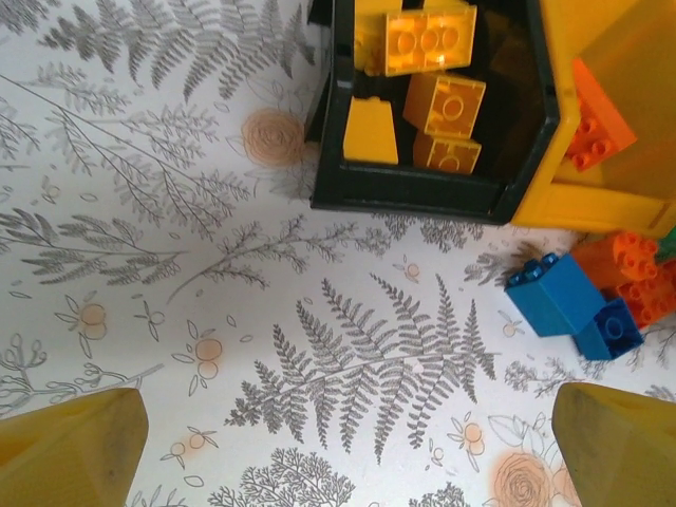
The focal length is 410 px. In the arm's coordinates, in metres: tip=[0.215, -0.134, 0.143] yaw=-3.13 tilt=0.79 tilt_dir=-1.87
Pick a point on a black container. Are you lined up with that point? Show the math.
Black container: pixel (518, 121)
Going straight down, the gripper lands at: (274, 391)
Offset right in the image ≈ 0.120 m
Offset up in the image ≈ 0.141 m
Image right, in the arm's axes = (cos(yaw), sin(yaw)) = (cos(-3.13), sin(-3.13)) = (-1.000, -0.012)
Image up, in the arm's axes = (-sin(yaw), cos(yaw)) = (0.012, -1.000)
Move = offset right × image right + offset up × image up = 0.120 × (-1.000, -0.012) + 0.141 × (0.012, -1.000) = (-0.118, -0.142) m
New position = tip + move = (0.215, -0.134) + (-0.118, -0.142) = (0.097, -0.276) m
Length of the move = √((-0.118)² + (-0.142)²) = 0.185 m
Lined up (within 0.02 m)? 0.185 ≥ 0.02, so no
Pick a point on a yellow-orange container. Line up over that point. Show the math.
Yellow-orange container: pixel (623, 39)
Going straight down, the gripper lands at: (274, 391)
Offset right in the image ≈ 0.239 m
Offset up in the image ≈ 0.241 m
Image right, in the arm's axes = (cos(yaw), sin(yaw)) = (cos(-3.13), sin(-3.13)) = (-1.000, -0.012)
Image up, in the arm's axes = (-sin(yaw), cos(yaw)) = (0.012, -1.000)
Move = offset right × image right + offset up × image up = 0.239 × (-1.000, -0.012) + 0.241 × (0.012, -1.000) = (-0.236, -0.244) m
New position = tip + move = (0.215, -0.134) + (-0.236, -0.244) = (-0.021, -0.378) m
Length of the move = √((-0.236)² + (-0.244)²) = 0.339 m
Lined up before the move (within 0.02 m)? 0.339 ≥ 0.02, so no
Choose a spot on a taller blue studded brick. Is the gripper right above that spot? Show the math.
Taller blue studded brick: pixel (550, 290)
Going straight down, the gripper lands at: (274, 391)
Offset right in the image ≈ 0.153 m
Offset up in the image ≈ 0.053 m
Image right, in the arm's axes = (cos(yaw), sin(yaw)) = (cos(-3.13), sin(-3.13)) = (-1.000, -0.012)
Image up, in the arm's axes = (-sin(yaw), cos(yaw)) = (0.012, -1.000)
Move = offset right × image right + offset up × image up = 0.153 × (-1.000, -0.012) + 0.053 × (0.012, -1.000) = (-0.152, -0.055) m
New position = tip + move = (0.215, -0.134) + (-0.152, -0.055) = (0.063, -0.189) m
Length of the move = √((-0.152)² + (-0.055)²) = 0.162 m
Lined up (within 0.02 m)? 0.162 ≥ 0.02, so no
